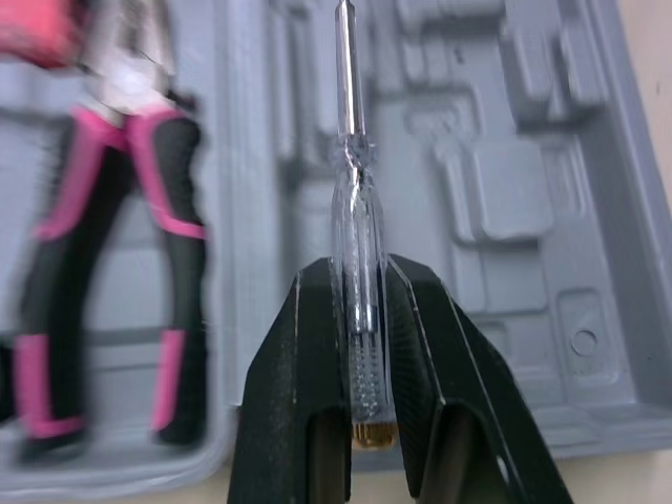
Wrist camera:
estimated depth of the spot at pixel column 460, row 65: 134 millimeters
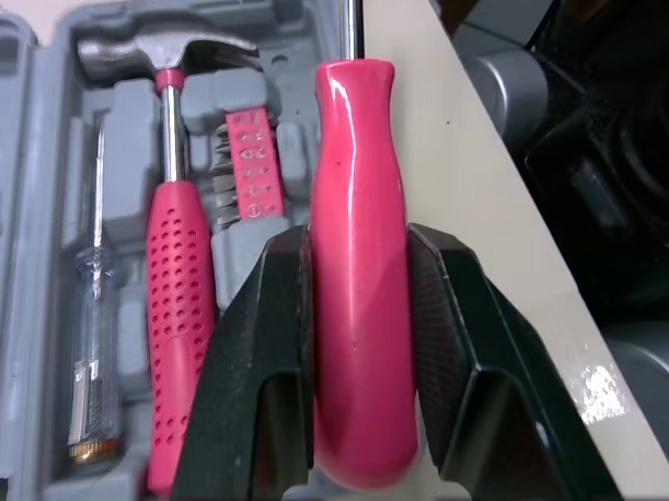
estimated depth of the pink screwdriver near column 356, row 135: 92 millimeters
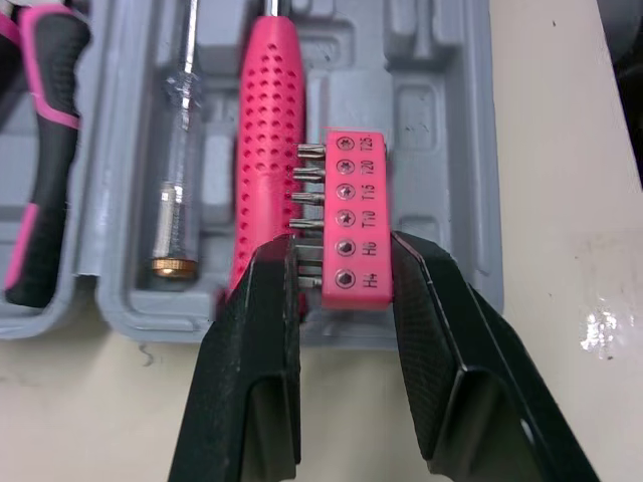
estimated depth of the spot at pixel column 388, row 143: 122 millimeters
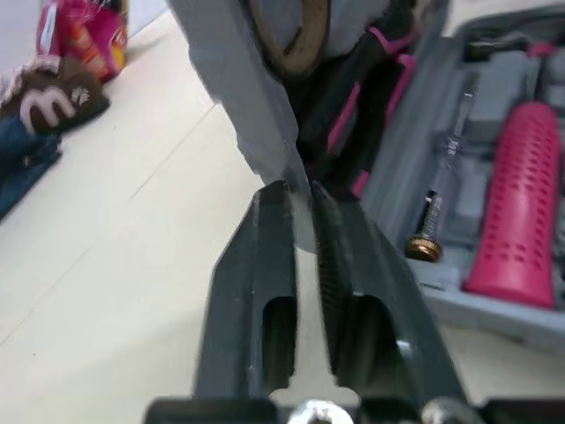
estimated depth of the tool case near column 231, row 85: 81 millimeters
